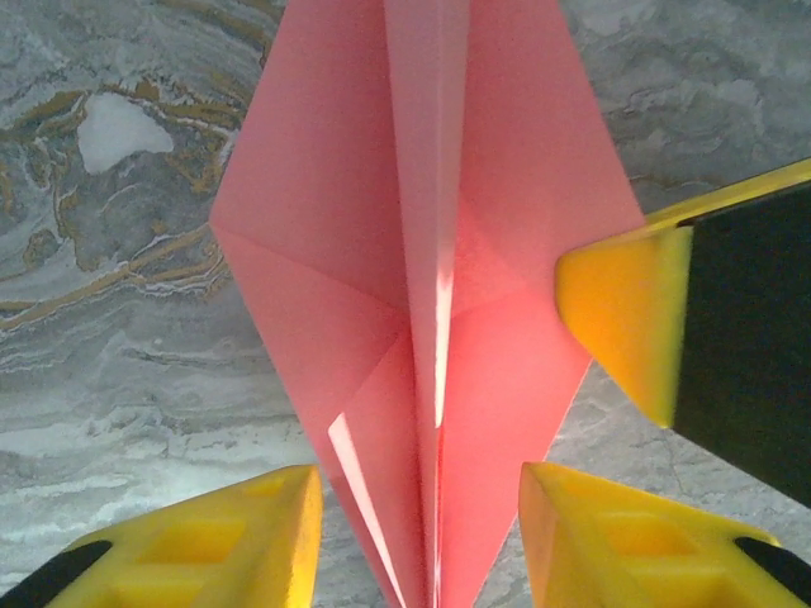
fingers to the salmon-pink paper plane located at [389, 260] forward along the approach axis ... 1.7in.
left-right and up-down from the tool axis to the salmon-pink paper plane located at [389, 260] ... 0.3in to the left / 1.2in up.
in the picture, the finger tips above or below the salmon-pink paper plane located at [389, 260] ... Below.
